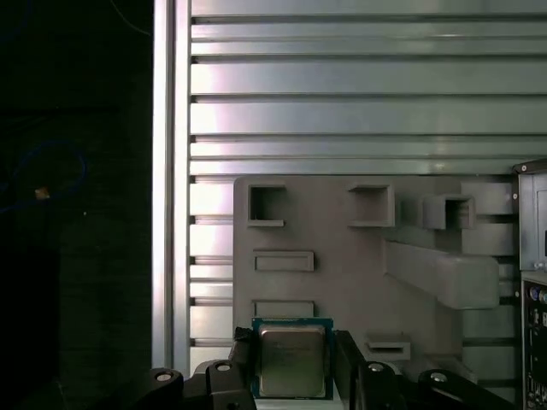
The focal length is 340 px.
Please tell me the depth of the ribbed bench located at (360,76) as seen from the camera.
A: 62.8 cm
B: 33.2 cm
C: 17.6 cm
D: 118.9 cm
B
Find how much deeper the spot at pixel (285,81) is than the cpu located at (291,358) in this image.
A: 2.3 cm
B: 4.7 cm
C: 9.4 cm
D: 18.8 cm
D
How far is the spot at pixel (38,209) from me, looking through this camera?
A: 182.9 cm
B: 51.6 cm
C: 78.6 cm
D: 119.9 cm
D
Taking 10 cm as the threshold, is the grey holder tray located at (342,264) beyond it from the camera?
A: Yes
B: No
A
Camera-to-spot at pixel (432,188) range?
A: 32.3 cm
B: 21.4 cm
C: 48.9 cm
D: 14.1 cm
A
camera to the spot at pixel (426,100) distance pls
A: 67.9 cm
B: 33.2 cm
B
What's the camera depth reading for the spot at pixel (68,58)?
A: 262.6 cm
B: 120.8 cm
B
